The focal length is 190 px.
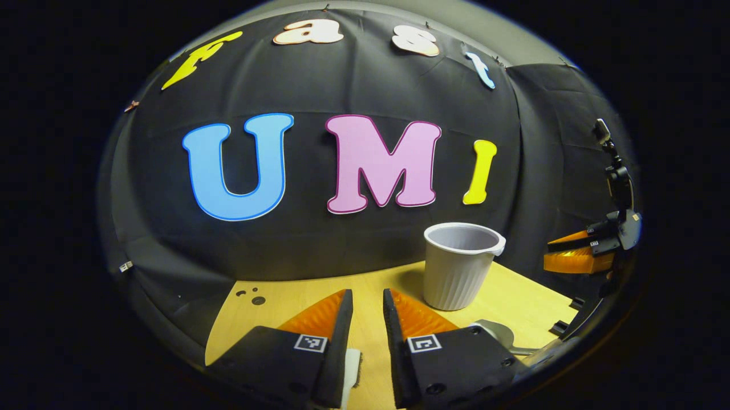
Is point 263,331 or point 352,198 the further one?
point 352,198

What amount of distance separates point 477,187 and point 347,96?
1.901 feet

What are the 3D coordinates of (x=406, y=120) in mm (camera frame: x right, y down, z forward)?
(121, -283, 456)

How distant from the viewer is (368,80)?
388 millimetres

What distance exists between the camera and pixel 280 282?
0.55 m

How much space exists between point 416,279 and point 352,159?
48.8 centimetres

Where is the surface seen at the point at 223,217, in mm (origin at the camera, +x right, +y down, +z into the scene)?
(-393, 30, 399)

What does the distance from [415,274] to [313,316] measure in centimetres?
57.8

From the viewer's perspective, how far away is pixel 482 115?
51.2cm

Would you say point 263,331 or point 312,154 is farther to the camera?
point 312,154

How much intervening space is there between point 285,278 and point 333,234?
0.823ft

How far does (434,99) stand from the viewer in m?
0.46

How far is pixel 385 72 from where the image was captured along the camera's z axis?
1.280 ft

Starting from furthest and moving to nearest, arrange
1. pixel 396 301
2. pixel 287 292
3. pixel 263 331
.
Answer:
pixel 287 292
pixel 396 301
pixel 263 331

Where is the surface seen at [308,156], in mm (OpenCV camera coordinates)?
(-141, -147, 426)

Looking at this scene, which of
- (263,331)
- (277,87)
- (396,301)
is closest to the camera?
(263,331)

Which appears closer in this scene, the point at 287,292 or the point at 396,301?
the point at 396,301

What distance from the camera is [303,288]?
53.8 cm

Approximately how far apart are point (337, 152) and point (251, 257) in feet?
1.42

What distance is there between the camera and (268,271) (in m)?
0.50

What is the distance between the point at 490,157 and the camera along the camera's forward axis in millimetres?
585

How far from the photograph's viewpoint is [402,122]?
455 mm

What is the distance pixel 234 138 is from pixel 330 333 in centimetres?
50.4
